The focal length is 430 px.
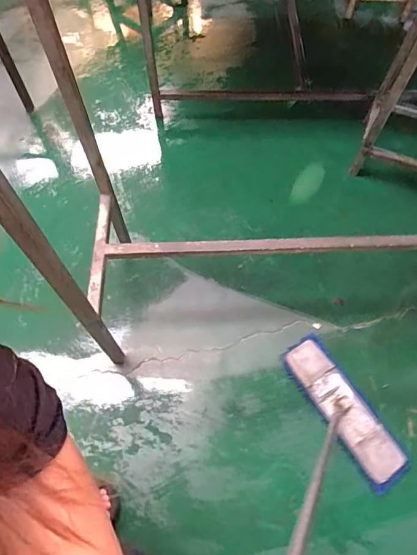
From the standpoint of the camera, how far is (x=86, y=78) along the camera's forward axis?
1913 mm

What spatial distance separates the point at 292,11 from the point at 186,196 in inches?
53.57

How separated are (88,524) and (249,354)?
1.018 meters

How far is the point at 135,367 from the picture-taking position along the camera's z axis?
51.04 inches

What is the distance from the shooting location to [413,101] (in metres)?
1.766

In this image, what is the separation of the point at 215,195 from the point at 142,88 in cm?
66.4

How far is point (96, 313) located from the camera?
0.986m

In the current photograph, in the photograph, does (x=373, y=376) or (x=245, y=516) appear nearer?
(x=245, y=516)

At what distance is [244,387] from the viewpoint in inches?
50.15

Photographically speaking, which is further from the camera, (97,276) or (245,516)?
(245,516)

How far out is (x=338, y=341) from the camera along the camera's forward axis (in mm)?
1337

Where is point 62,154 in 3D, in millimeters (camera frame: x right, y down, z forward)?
(-589, -504, 1706)

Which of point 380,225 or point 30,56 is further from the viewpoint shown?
point 30,56

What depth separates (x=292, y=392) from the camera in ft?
4.144

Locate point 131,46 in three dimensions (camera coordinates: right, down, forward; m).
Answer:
(-0.370, -1.102, 1.938)

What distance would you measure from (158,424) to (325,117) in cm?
131.4

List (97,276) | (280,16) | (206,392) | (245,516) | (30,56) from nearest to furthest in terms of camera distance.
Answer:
1. (97,276)
2. (245,516)
3. (206,392)
4. (30,56)
5. (280,16)

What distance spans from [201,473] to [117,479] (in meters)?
0.217

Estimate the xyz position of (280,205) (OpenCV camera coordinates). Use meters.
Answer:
(0.266, -0.272, 1.552)

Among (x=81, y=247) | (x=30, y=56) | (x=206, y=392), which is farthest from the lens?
(x=30, y=56)

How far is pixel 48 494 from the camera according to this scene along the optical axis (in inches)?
11.97

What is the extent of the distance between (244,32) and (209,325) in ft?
5.074

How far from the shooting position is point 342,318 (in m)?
1.365
